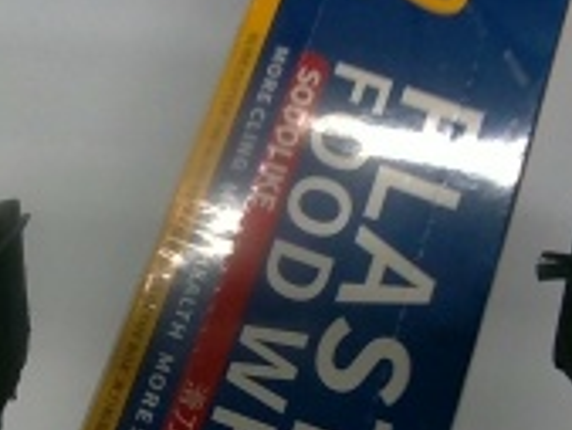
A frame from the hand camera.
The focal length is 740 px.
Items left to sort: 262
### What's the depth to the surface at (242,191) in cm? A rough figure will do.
12 centimetres

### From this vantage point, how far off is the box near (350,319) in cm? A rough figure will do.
11 centimetres

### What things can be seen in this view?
A food wrap box, two dark gripper fingers and a pale surface.

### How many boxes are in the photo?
There is one box.

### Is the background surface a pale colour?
Yes, it's pale grey.

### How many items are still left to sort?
There are 262 items left to sort.

